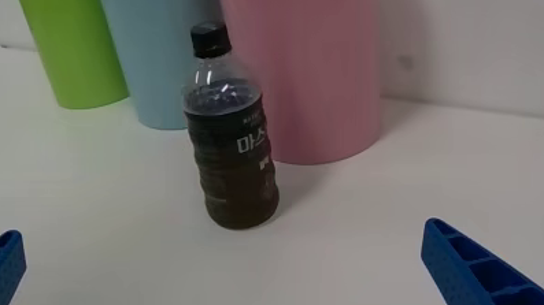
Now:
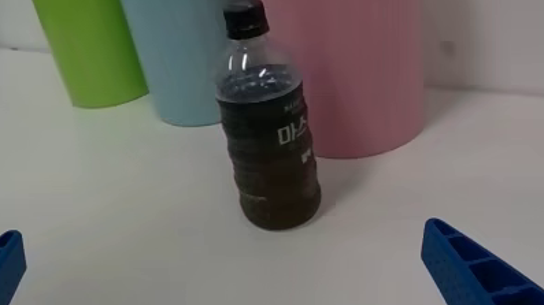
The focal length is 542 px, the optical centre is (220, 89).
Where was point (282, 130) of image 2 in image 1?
[241, 140]
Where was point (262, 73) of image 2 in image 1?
[224, 88]
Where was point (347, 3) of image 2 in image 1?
[306, 24]
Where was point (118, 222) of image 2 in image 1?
[95, 218]
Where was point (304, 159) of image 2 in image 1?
[262, 166]
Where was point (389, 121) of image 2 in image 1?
[346, 130]
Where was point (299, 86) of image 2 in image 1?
[258, 100]
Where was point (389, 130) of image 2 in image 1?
[346, 139]
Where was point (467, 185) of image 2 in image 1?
[411, 191]
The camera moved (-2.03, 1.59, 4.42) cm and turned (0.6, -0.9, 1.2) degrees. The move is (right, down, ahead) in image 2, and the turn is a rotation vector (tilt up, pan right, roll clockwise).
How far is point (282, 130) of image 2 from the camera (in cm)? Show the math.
Same point in image 1: (241, 140)
Lens distortion: small
Corrected for the turn = (241, 140) rotated by (-0.6, 0.9, -1.2) degrees = (251, 145)
Parallax in x = 251 − 282 = -31 px
Pixels from centre = 251 − 220 = 31 px
Depth = (focal length × move right − pixels from centre × move ahead) ÷ parallax = (542 × (-2.03) − 31 × 4.42) ÷ (-31) = (-1100.26 − 137.02) ÷ (-31) = -1237.28 ÷ (-31) = 39.9 cm
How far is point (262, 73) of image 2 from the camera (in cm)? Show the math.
Same point in image 1: (224, 88)
Lens distortion: small
Corrected for the turn = (224, 88) rotated by (-0.6, 0.9, -1.2) degrees = (233, 94)
Parallax in x = 233 − 262 = -29 px
Pixels from centre = 233 − 220 = 13 px
Depth = (focal length × move right − pixels from centre × move ahead) ÷ parallax = (542 × (-2.03) − 13 × 4.42) ÷ (-29) = (-1100.26 − 57.46) ÷ (-29) = -1157.72 ÷ (-29) = 39.9 cm
